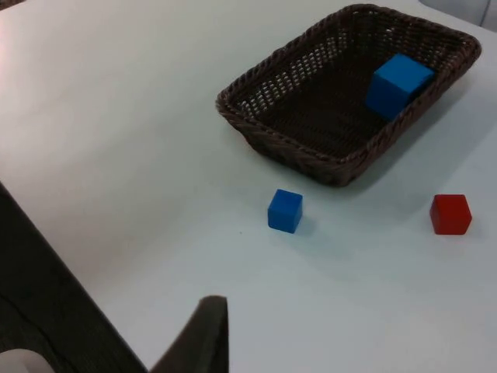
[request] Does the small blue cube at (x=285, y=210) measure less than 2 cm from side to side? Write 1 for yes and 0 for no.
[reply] 0
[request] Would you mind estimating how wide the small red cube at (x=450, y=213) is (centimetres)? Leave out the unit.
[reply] 3.9
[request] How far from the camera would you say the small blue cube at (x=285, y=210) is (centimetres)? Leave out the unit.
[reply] 46.1
